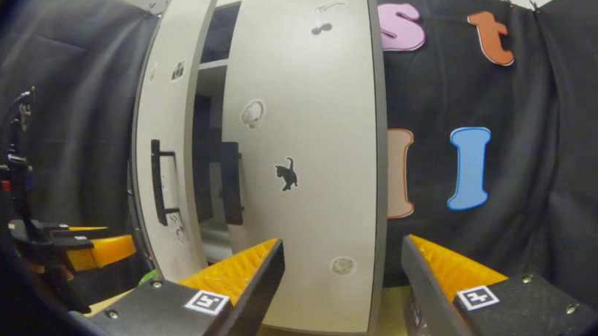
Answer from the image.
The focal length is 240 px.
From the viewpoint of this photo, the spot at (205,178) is 74.4 centimetres away.
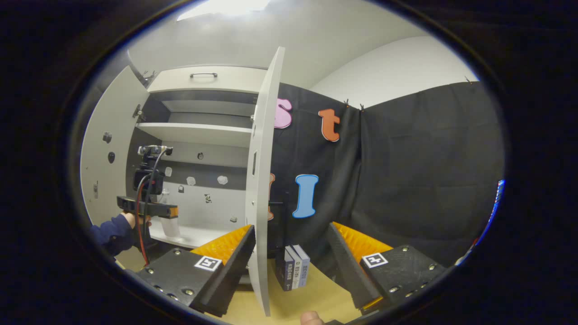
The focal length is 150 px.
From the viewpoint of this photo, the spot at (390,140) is 76.9 centimetres away.
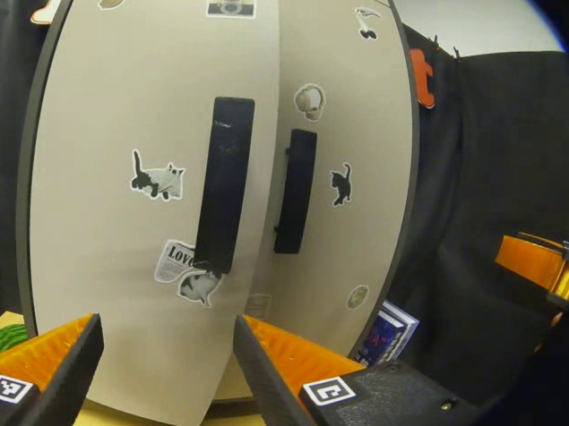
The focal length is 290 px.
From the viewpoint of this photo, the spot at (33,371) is 5.5 centimetres away.
